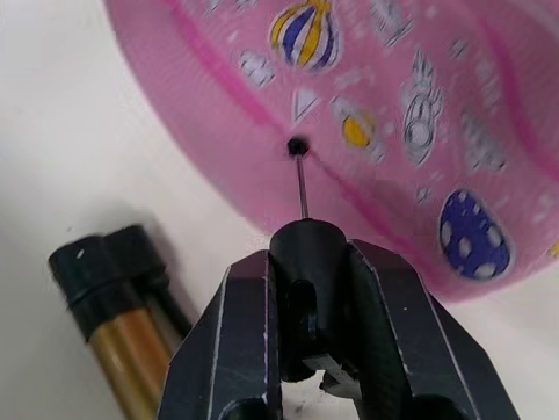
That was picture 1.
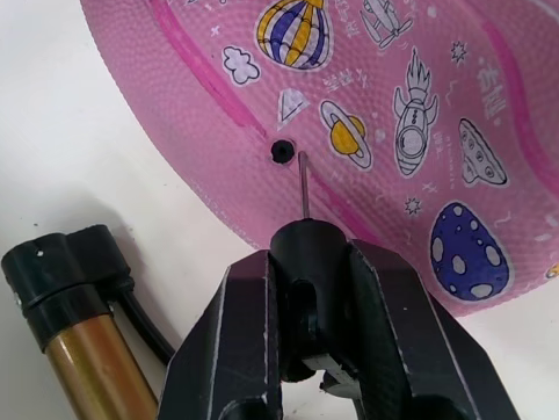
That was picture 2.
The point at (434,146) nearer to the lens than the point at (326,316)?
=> no
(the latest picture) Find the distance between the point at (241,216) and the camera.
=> 5.1 inches
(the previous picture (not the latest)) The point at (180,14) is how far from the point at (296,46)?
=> 1.6 inches
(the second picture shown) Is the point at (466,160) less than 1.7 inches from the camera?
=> no
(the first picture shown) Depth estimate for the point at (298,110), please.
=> 5.7 inches
